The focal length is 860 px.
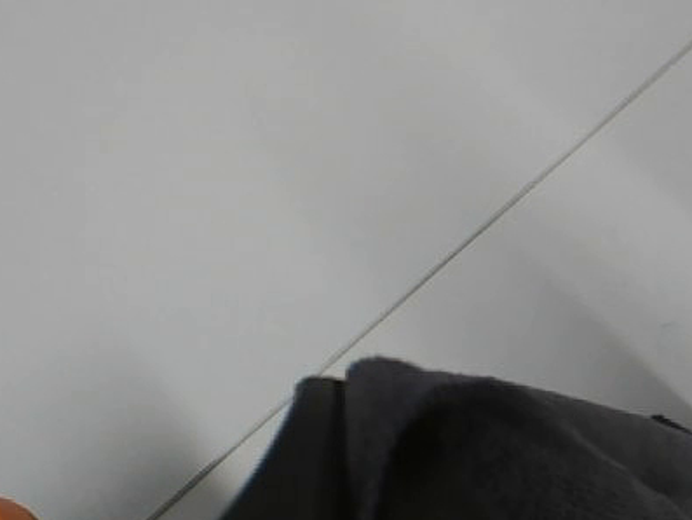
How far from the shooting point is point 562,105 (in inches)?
23.03

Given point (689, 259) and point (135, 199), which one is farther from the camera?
point (135, 199)

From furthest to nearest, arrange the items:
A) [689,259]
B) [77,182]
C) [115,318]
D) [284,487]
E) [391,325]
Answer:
[77,182] > [115,318] > [391,325] > [689,259] > [284,487]

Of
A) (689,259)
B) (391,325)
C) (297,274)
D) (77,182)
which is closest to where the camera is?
(689,259)

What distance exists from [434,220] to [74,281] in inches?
11.81

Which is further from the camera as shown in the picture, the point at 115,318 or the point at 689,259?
the point at 115,318

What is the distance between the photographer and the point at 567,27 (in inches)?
23.88

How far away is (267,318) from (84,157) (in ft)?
0.823

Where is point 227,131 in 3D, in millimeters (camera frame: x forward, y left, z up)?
(691, 96, 104)

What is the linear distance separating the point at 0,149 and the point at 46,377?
0.242m

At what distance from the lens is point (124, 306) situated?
66.3cm

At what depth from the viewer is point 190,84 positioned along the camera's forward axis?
726 mm

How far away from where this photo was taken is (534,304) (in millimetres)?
540

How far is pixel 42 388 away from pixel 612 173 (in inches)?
17.45

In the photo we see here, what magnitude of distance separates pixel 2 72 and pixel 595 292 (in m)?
0.604

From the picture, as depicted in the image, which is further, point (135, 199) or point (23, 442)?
point (135, 199)

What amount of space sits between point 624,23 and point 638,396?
0.260 meters

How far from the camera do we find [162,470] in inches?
23.46

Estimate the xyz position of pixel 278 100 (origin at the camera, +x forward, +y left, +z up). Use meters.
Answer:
(0.684, 0.055, 0.128)

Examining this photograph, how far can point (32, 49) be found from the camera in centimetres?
82.6

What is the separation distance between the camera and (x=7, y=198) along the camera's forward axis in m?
0.758

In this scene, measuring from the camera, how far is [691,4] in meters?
0.576

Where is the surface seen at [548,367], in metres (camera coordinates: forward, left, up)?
(0.523, -0.122, -0.064)
